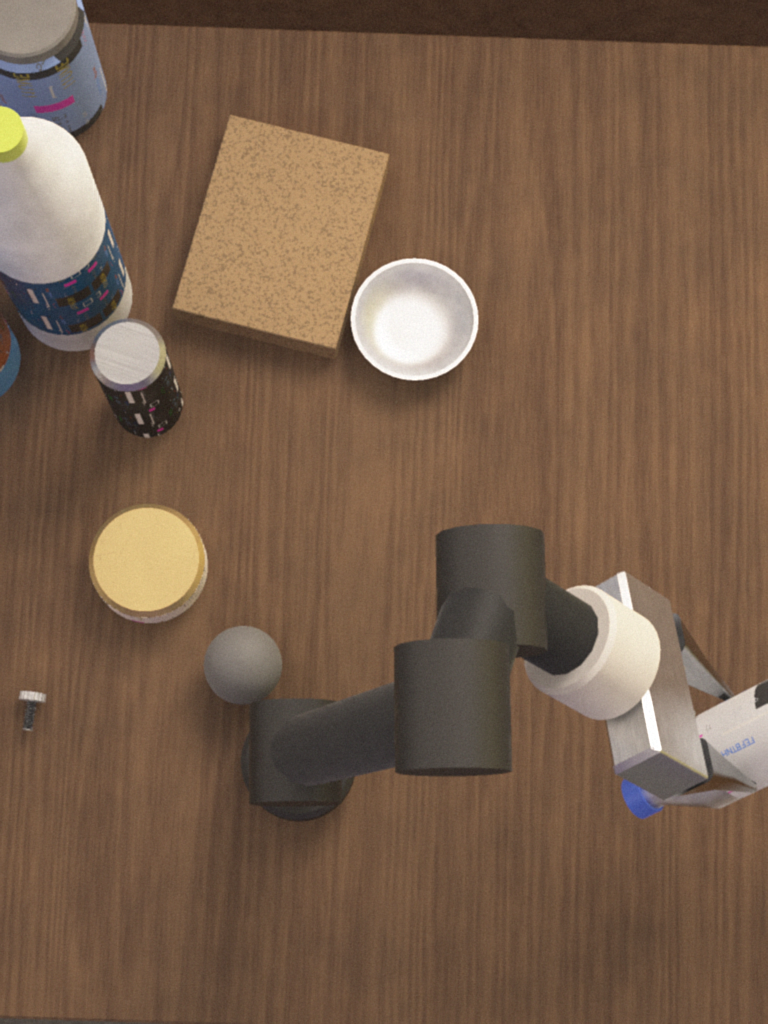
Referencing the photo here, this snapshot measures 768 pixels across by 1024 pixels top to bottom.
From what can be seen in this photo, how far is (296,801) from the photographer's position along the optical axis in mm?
1236

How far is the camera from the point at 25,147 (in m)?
1.145

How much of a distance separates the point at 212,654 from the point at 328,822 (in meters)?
0.150

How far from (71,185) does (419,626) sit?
41.9cm

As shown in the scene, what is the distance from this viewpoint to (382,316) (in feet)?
4.693

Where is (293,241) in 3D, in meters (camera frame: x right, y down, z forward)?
(-0.069, -0.207, 1.418)

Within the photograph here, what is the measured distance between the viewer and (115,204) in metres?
1.452

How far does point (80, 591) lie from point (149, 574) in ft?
0.215

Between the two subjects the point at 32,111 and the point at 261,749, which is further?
the point at 32,111

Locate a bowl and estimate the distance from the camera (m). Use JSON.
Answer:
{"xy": [414, 319], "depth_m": 1.431}

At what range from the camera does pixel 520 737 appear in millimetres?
1366

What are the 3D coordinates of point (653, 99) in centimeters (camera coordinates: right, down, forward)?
(21.4, -32.8, 147.7)

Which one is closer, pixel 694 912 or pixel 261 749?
pixel 261 749

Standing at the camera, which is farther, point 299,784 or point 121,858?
point 121,858

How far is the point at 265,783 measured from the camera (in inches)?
48.79

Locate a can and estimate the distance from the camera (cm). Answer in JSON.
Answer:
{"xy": [137, 377], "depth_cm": 128.3}

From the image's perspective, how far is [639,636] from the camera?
43.61 inches

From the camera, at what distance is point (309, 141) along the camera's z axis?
1436 millimetres

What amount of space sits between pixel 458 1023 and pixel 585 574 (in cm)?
34.0
